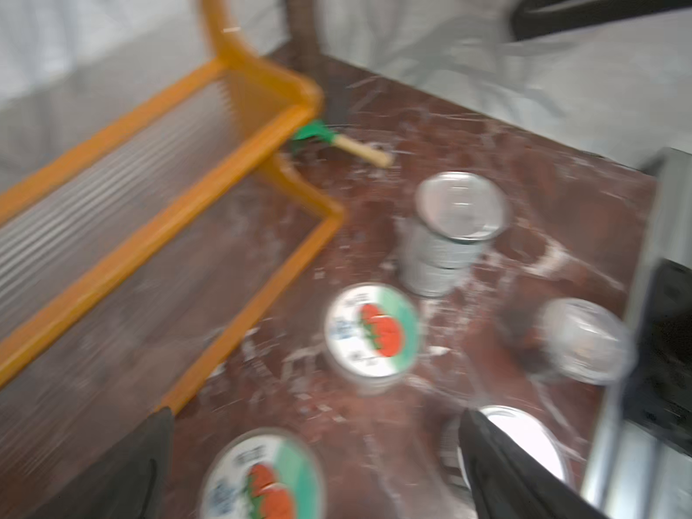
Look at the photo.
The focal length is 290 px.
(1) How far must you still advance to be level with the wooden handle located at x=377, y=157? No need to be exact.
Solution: Along the gripper's pointing direction, the wooden handle located at x=377, y=157 lies ahead of the fingertips by 16 in.
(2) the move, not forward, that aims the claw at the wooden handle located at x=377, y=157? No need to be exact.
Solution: The lateral and vertical move bringing the gripper in line with the wooden handle located at x=377, y=157 is 4 in to the right and 1 in up.
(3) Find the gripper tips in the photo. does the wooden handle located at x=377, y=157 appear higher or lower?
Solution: In the photo, the wooden handle located at x=377, y=157 appears higher than the gripper tips.
